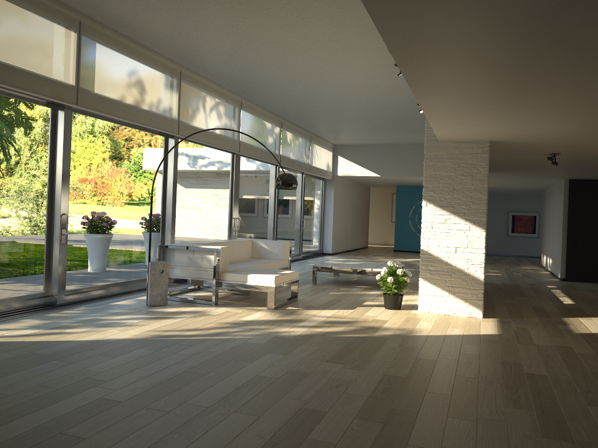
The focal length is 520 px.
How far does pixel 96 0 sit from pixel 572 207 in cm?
888

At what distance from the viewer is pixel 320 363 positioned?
3.69 m

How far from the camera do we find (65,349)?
3795mm

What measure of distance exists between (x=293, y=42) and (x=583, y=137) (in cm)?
327

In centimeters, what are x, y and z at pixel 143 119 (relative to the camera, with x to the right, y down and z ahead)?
(-191, -121, 639)

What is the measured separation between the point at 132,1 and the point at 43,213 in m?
2.30

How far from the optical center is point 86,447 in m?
2.24

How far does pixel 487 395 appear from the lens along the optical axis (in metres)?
3.14

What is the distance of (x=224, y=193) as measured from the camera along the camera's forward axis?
8.57 metres

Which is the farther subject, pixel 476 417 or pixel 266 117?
pixel 266 117

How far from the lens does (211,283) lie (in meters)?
5.94

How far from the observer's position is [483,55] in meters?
2.82

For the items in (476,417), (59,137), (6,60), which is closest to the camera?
(476,417)

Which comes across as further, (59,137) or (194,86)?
(194,86)

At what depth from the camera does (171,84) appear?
6.91m

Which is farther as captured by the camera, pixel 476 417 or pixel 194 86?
pixel 194 86

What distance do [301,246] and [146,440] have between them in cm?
1012

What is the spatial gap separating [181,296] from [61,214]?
176cm

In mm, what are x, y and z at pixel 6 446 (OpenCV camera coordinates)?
(-1259, 987, 2227)

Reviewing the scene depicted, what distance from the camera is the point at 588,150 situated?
6.10 metres

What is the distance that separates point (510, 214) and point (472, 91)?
14.5 metres

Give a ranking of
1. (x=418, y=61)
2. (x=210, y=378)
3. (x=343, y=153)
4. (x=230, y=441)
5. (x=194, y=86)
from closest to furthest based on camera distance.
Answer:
(x=230, y=441)
(x=418, y=61)
(x=210, y=378)
(x=194, y=86)
(x=343, y=153)

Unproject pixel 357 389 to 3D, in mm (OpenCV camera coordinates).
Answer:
(357, 1048, 3151)
